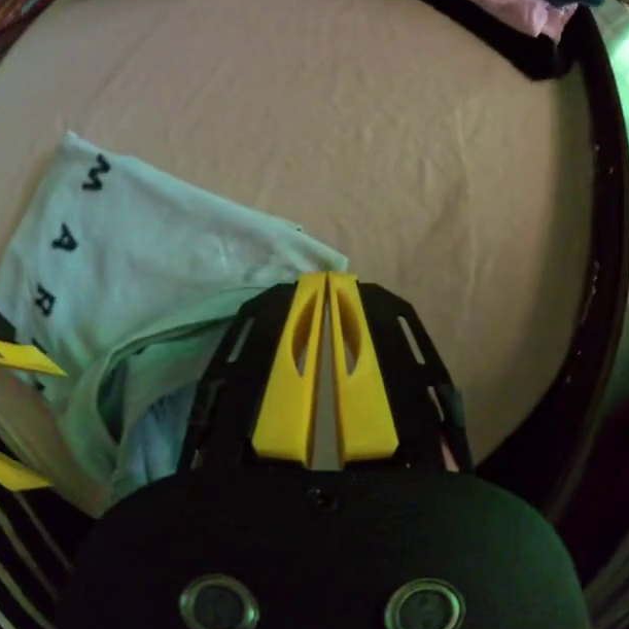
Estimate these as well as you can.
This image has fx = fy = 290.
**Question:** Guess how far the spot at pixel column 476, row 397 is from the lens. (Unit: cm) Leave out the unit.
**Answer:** 17.4

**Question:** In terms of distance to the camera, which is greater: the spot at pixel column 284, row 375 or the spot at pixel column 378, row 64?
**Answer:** spot at pixel column 378, row 64

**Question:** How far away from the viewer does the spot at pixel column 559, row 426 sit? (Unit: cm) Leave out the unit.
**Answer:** 15.3

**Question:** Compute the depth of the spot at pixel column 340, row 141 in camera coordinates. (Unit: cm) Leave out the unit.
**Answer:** 17.3

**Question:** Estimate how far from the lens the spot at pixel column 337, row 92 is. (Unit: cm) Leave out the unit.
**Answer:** 17.2

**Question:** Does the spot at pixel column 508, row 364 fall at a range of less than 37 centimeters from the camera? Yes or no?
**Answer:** Yes

